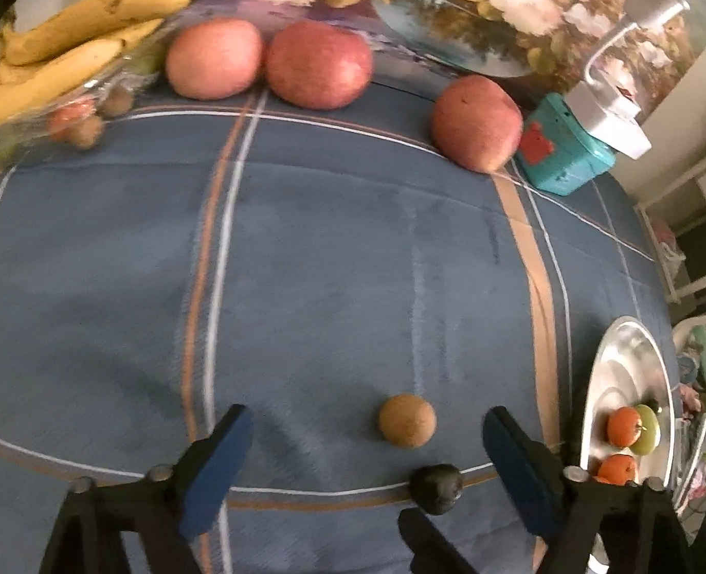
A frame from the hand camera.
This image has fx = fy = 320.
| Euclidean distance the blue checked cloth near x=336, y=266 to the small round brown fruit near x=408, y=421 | 80 millimetres |
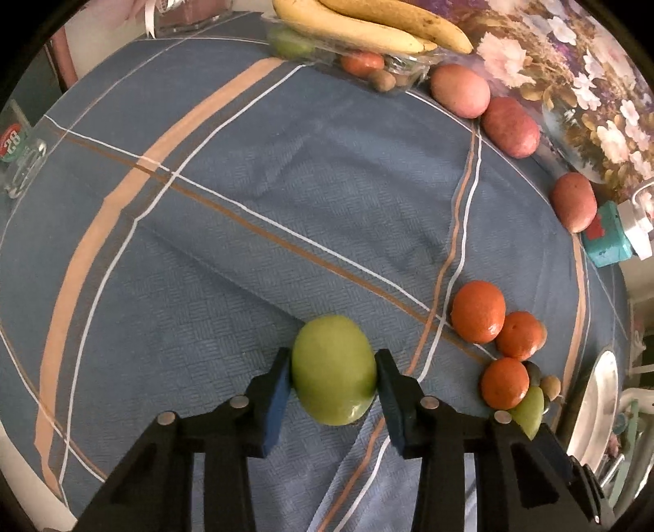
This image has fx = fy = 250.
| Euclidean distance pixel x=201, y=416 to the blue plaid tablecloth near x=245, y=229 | 97 millimetres |
